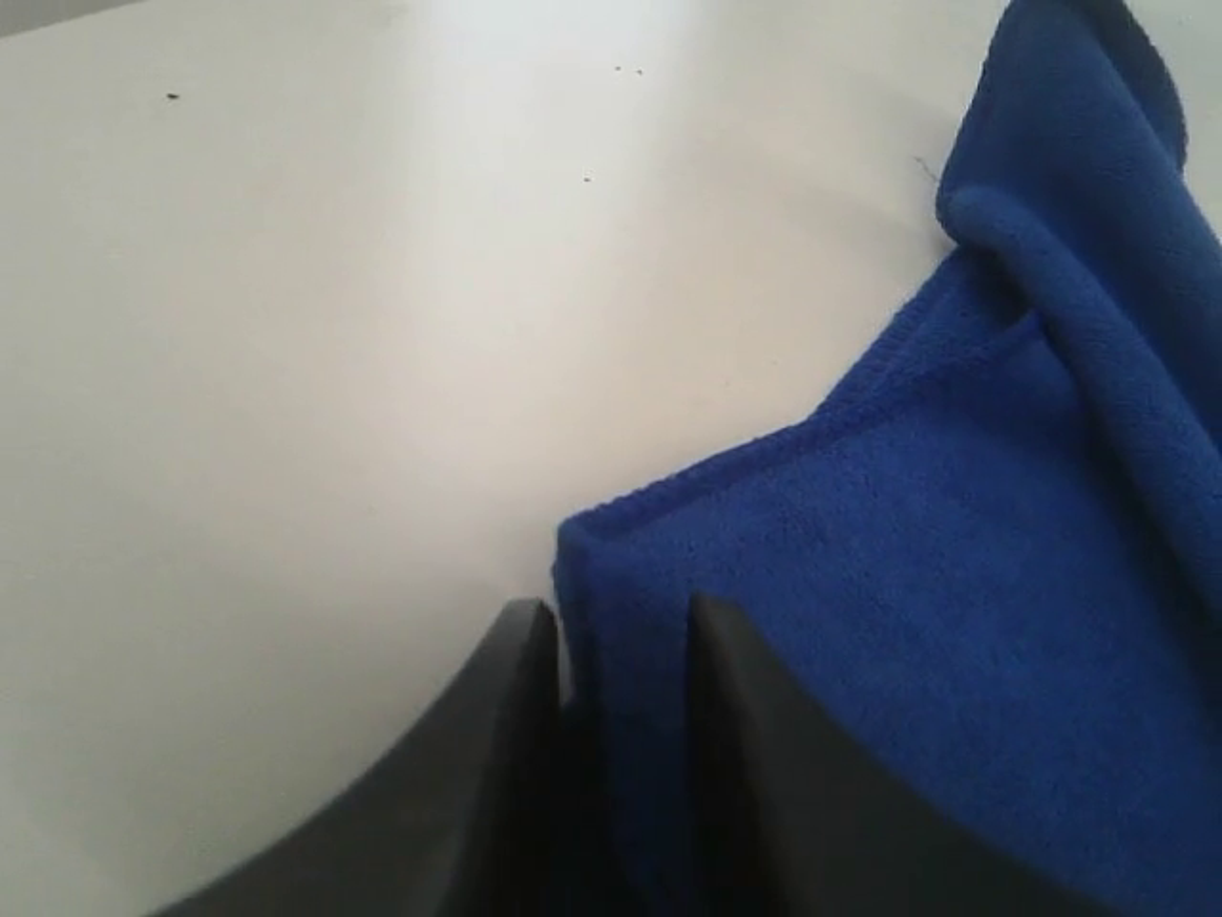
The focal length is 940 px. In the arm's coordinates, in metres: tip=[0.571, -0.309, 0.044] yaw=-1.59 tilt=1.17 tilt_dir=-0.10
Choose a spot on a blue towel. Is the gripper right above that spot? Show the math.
Blue towel: at (974, 553)
Spot straight below the gripper: (595, 729)
Error right in the image ≈ 0.064 m
Error up in the image ≈ 0.037 m
Image right, in the arm's axes = (cos(yaw), sin(yaw)) = (cos(-1.59), sin(-1.59)) = (-0.019, -1.000)
Image up, in the arm's axes = (-sin(yaw), cos(yaw)) = (1.000, -0.019)
Move = error right · image right + error up · image up = 0.064 · (-0.019, -1.000) + 0.037 · (1.000, -0.019) = (0.036, -0.065) m
Target = tip + move = (0.571, -0.309) + (0.036, -0.065) = (0.607, -0.374) m
Distance to move = √(0.036² + (-0.065)²) = 0.074 m
Lined up (within 0.02 m)? 0.074 ≥ 0.02, so no
